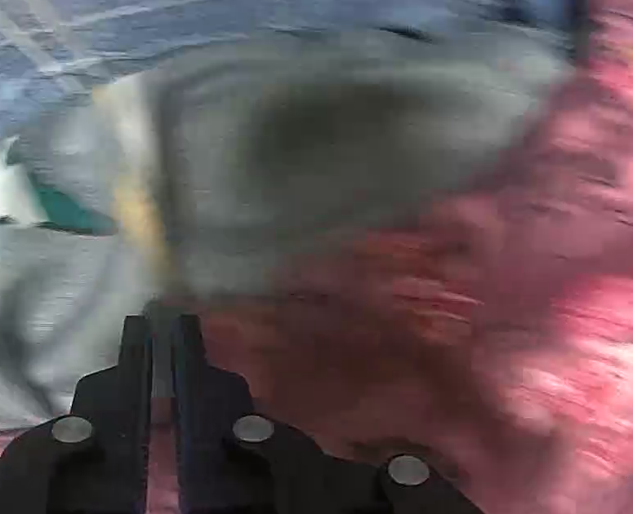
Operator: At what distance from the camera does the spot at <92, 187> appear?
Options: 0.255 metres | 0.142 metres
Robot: 0.142 metres
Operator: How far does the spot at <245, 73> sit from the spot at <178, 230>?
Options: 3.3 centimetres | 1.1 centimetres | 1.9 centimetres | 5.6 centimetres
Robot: 5.6 centimetres
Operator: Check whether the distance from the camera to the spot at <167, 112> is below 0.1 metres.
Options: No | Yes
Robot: No
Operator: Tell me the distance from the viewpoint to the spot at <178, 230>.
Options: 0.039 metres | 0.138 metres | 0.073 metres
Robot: 0.138 metres
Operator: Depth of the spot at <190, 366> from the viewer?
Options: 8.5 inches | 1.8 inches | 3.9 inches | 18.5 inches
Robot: 3.9 inches
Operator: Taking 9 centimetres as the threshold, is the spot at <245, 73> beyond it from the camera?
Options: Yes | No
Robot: Yes
